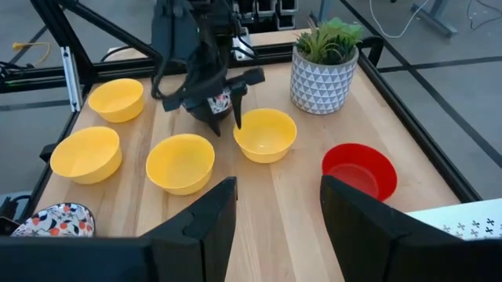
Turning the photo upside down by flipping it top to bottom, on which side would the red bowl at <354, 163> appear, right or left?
right

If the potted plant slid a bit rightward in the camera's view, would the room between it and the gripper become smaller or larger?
larger

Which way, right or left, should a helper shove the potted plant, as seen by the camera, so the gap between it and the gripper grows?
right

